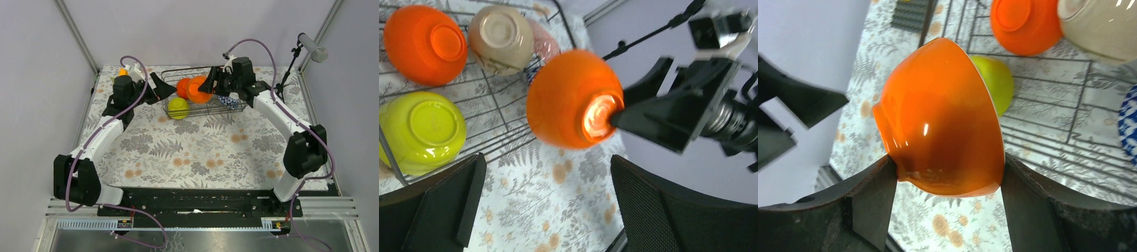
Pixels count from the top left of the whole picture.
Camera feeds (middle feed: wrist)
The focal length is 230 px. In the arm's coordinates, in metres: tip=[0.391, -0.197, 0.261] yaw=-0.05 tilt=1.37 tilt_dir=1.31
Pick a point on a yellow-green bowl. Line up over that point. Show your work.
Yellow-green bowl: at (420, 131)
Going straight down, the gripper lands at: (417, 191)
Offset right in the image ≈ -0.033 m
Offset up in the image ≈ 0.057 m
Image right, in the arm's axes = (cos(yaw), sin(yaw)) = (cos(-0.05), sin(-0.05)) = (0.999, -0.050)
Image up, in the arm's axes = (-sin(yaw), cos(yaw)) = (0.050, 0.999)
Move = offset right × image right + offset up × image up = -0.033 × (0.999, -0.050) + 0.057 × (0.050, 0.999) = (-0.030, 0.059) m
New position = tip + move = (0.391, -0.197) + (-0.030, 0.059) = (0.361, -0.138) m
Length of the move = √((-0.030)² + 0.059²) = 0.066 m
Lined up already (within 0.02 m)? 0.066 ≥ 0.02, so no
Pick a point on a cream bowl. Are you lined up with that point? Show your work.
Cream bowl: at (501, 32)
Going straight down, the gripper lands at: (417, 191)
Offset right in the image ≈ 0.032 m
Offset up in the image ≈ 0.230 m
Image right, in the arm's axes = (cos(yaw), sin(yaw)) = (cos(-0.05), sin(-0.05)) = (0.999, -0.050)
Image up, in the arm's axes = (-sin(yaw), cos(yaw)) = (0.050, 0.999)
Move = offset right × image right + offset up × image up = 0.032 × (0.999, -0.050) + 0.230 × (0.050, 0.999) = (0.043, 0.228) m
New position = tip + move = (0.391, -0.197) + (0.043, 0.228) = (0.434, 0.031) m
Length of the move = √(0.043² + 0.228²) = 0.232 m
Lined up (within 0.02 m)? 0.232 ≥ 0.02, so no
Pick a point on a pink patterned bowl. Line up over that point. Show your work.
Pink patterned bowl: at (546, 45)
Going straight down, the gripper lands at: (417, 191)
Offset right in the image ≈ 0.131 m
Offset up in the image ≈ 0.273 m
Image right, in the arm's axes = (cos(yaw), sin(yaw)) = (cos(-0.05), sin(-0.05)) = (0.999, -0.050)
Image up, in the arm's axes = (-sin(yaw), cos(yaw)) = (0.050, 0.999)
Move = offset right × image right + offset up × image up = 0.131 × (0.999, -0.050) + 0.273 × (0.050, 0.999) = (0.145, 0.266) m
New position = tip + move = (0.391, -0.197) + (0.145, 0.266) = (0.536, 0.069) m
Length of the move = √(0.145² + 0.266²) = 0.303 m
Lined up already (within 0.02 m)? 0.303 ≥ 0.02, so no
